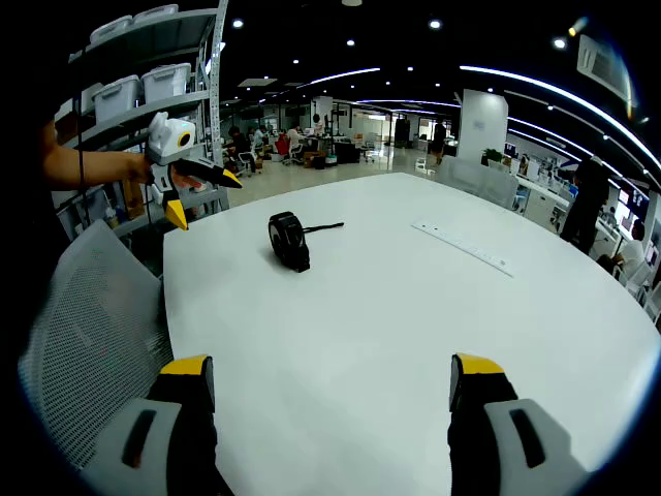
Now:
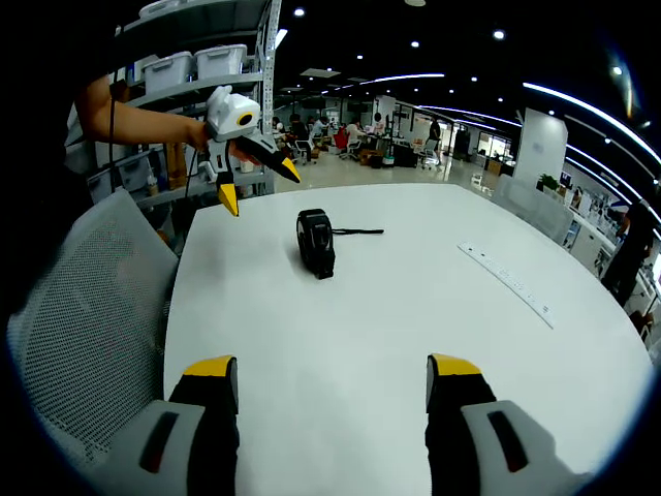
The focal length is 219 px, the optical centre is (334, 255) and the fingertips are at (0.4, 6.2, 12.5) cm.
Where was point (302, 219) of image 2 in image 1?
[274, 223]
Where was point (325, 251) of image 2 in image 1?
[299, 247]
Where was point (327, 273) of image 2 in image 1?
[306, 265]
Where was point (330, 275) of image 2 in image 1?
[307, 267]
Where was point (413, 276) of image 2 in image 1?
[379, 256]
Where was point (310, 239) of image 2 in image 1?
[285, 238]
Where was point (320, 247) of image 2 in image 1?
[295, 244]
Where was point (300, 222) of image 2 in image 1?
[272, 226]
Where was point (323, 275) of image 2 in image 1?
[302, 268]
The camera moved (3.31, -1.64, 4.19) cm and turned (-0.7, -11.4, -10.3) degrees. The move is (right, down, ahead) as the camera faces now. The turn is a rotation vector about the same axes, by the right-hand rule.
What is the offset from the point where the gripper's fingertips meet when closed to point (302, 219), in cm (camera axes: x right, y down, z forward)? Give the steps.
Same point in image 1: (274, 223)
Lens distortion: small
With the camera's turn undone = (274, 223) rotated by (0.7, 11.4, 10.3) degrees = (325, 215)
Shift in x = 325 - 302 = 23 px
Pixels from centre = 325 - 334 = -9 px
Depth = (focal length * move right - pixels from centre * move ahead) / shift = (219 * 3.31 - (-9) * 4.19) / 23 = (724.89 - (-37.71)) / 23 = 762.6 / 23 = 33.2 cm
Right of the camera ≈ -4.9 cm
Down from the camera ≈ -5.6 cm
From the fingertips = (right, down, depth) - fingertips = (-4.9, -5.6, 33.2) - (0.4, 6.2, 12.5) = (-5.3, -11.8, 20.7) cm
Would closing now pinch that exact spot? no
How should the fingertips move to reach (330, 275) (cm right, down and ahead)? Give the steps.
Same point in image 1: (307, 267)
Lens distortion: small
With the camera's turn undone = (307, 267) rotated by (0.7, 11.4, 10.3) degrees = (349, 263)
Shift in x = 349 - 330 = 19 px
Pixels from centre = 349 - 334 = 15 px
Depth = (focal length * move right - pixels from centre * move ahead) / shift = (219 * 3.31 - 15 * 4.19) / 19 = (724.89 - 62.85) / 19 = 662.04 / 19 = 34.8 cm
Right of the camera = (x - centre x) * depth / focal length = (330 - 334) * 34.8 / 219 = -0.6 cm
Down from the camera = (y - centre y) * depth / focal length = (275 - 255) * 34.8 / 219 = 3.2 cm
From the fingertips = (right, down, depth) - fingertips = (-0.6, 3.2, 34.8) - (0.4, 6.2, 12.5) = (-1.0, -3.0, 22.3) cm
Would closing now pinch that exact spot? no
